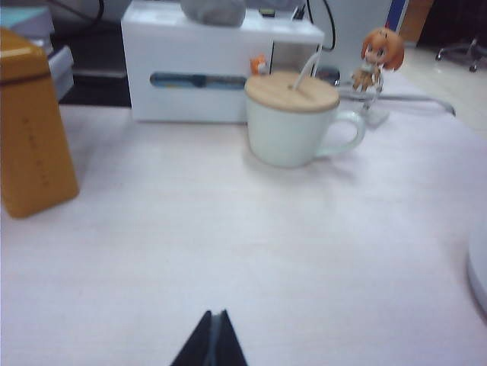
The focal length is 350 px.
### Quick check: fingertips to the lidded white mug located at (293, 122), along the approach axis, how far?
approx. 0.263 metres

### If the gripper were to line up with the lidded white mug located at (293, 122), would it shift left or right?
right

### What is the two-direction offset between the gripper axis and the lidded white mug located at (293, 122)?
right: 0.049 metres; down: 0.048 metres

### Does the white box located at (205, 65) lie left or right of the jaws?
left

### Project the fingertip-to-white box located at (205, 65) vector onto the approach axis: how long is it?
approx. 0.361 metres

